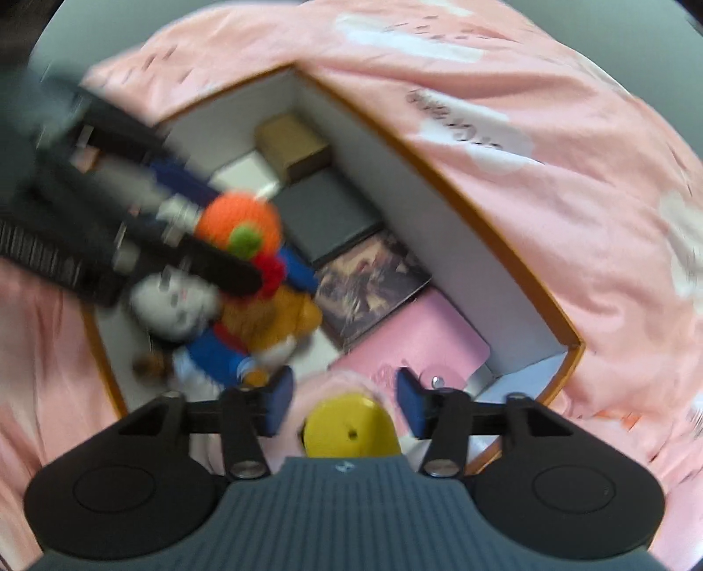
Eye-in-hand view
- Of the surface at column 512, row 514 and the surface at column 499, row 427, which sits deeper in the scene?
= surface at column 499, row 427
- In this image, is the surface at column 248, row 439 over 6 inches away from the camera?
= No.
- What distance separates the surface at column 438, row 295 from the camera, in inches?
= 9.9
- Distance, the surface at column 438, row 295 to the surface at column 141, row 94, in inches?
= 15.5
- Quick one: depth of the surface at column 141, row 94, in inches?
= 10.7
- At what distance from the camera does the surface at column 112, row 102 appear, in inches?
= 4.6
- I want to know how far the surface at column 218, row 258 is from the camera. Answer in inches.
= 4.6
